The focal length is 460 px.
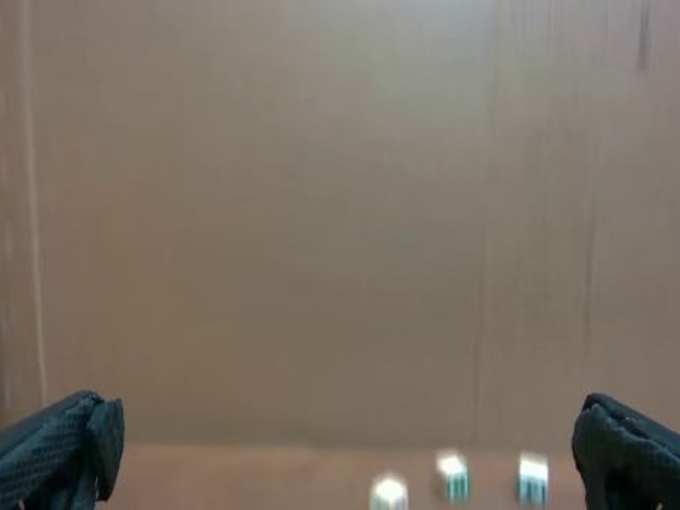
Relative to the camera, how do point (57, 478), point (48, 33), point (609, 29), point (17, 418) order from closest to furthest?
1. point (57, 478)
2. point (609, 29)
3. point (48, 33)
4. point (17, 418)

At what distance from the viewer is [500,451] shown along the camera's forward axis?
0.629 meters

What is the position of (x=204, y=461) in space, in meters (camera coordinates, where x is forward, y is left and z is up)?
(0.599, 0.178, -0.271)

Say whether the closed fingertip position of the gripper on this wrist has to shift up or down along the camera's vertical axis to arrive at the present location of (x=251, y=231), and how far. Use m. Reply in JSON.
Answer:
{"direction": "up", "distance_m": 0.066}

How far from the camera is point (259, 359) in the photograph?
2.150ft

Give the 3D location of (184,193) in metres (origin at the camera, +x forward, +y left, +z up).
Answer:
(0.641, 0.217, 0.086)

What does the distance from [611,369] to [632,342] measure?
0.046 m

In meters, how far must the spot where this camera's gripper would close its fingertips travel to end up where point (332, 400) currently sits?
0.582

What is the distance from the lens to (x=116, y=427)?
0.105 metres

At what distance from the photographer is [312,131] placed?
2.031ft

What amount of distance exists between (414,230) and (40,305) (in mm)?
562

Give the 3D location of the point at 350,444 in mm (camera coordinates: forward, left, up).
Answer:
(648, -15, -267)

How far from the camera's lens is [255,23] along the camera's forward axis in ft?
2.017

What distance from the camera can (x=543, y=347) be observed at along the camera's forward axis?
0.624 meters

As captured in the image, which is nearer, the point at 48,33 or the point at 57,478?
the point at 57,478

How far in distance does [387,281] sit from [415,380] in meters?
0.144

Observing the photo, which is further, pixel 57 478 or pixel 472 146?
pixel 472 146

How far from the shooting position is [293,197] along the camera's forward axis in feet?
2.063

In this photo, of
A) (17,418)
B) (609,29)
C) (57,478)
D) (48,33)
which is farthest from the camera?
(17,418)

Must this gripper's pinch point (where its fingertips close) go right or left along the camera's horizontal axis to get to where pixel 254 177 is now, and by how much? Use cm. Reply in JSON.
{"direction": "left", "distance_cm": 11.5}

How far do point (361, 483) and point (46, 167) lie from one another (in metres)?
0.613

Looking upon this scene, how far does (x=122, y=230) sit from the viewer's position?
653 millimetres

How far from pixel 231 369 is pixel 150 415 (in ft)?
0.486

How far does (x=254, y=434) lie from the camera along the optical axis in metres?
0.667

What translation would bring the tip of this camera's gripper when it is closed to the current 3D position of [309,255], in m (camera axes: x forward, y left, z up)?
(0.540, 0.040, 0.033)

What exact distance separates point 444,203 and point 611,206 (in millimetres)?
217
